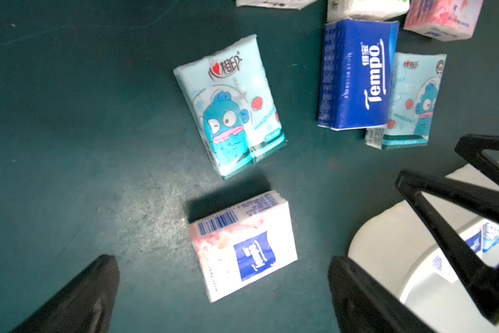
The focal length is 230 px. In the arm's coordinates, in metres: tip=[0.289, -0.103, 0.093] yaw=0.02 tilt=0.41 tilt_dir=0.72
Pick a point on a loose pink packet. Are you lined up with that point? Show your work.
Loose pink packet: at (242, 245)
Going straight down, the gripper lands at: (189, 189)
Gap right in the picture ≈ 0.030 m
Gap up in the picture ≈ -0.032 m
Picture right, in the arm's axes = (cos(yaw), sin(yaw)) = (cos(0.02), sin(0.02)) = (1.000, 0.020)
Picture up, in the arm's axes = (-sin(yaw), cos(yaw)) = (-0.020, 1.000)
Move = gap right × picture right + gap up × picture up = 0.030 × (1.000, 0.020) + (-0.032) × (-0.020, 1.000) = (0.031, -0.031) m
Target = tip + move = (0.289, -0.103) + (0.031, -0.031) = (0.320, -0.134) m
Distance to move = √(0.031² + (-0.031)²) = 0.044 m
Lined up (within 0.02 m)? 0.044 ≥ 0.02, so no
